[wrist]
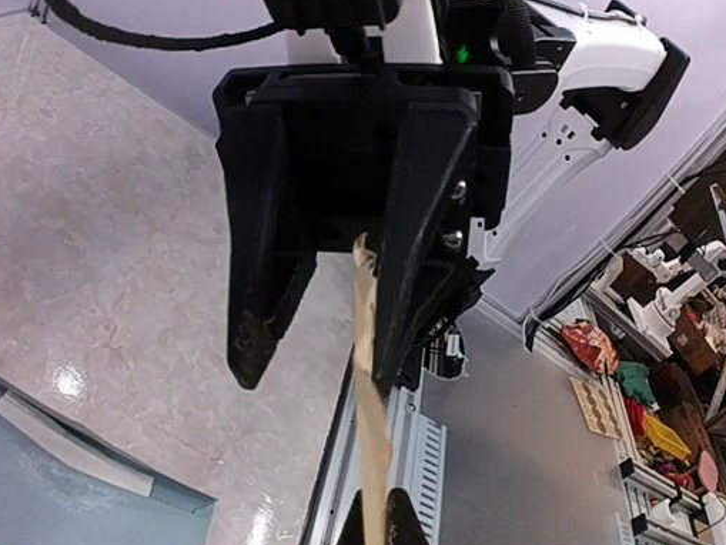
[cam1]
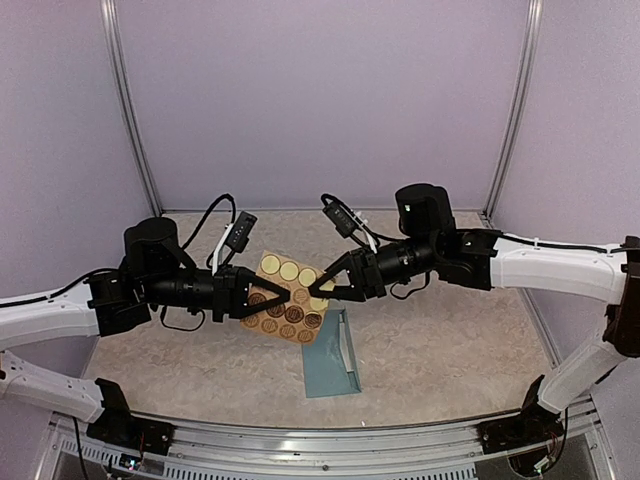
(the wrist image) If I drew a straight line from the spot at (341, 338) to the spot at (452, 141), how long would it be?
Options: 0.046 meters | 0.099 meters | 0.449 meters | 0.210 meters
0.449 meters
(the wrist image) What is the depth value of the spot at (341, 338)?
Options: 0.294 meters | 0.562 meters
0.562 meters
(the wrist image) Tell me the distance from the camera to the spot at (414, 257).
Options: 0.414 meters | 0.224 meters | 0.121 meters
0.121 meters
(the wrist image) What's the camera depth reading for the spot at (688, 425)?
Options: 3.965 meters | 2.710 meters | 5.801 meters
2.710 meters
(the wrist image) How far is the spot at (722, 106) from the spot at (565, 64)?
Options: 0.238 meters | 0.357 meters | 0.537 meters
0.537 meters
